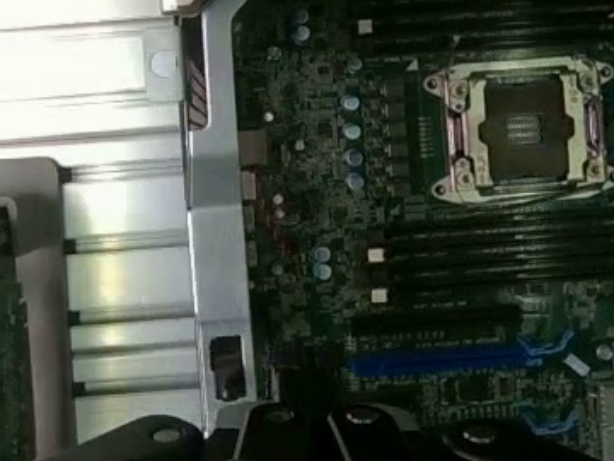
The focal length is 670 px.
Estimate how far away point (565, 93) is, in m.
0.35
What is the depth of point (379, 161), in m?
0.35
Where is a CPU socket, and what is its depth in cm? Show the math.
Location: (522, 118)
Edges: (446, 136), (603, 123)
Span in the image = sqrt((603 - 446)**2 + (136 - 123)**2) = 158 px
Real span ~ 8.4 cm
Distance from the camera = focal length * real span / span in the image = 670 * 8.4 / 158 = 35.6 cm
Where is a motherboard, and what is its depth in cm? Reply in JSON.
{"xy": [514, 173], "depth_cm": 35.3}
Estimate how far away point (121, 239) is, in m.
0.37
